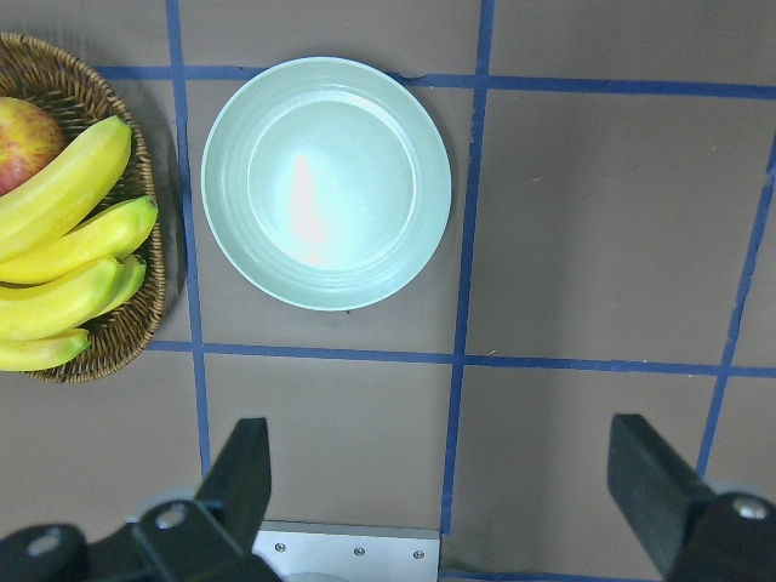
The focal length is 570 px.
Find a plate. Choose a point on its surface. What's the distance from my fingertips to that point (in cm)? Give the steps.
Where the fingertips would meet: at (438, 427), depth ≈ 15.9 cm
Plate: at (327, 164), depth ≈ 45.6 cm
Ahead = object depth - fingertip depth = 45.6 - 15.9 = 29.7 cm
Right of the fingertips ≈ -6.8 cm
Down from the fingertips ≈ -13.9 cm
Total distance = √(ahead² + right² + down²) = √(29.7² + (-6.8)² + (-13.9)²) = 33.5 cm
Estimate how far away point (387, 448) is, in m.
0.544
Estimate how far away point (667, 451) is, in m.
0.121
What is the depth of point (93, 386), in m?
0.533
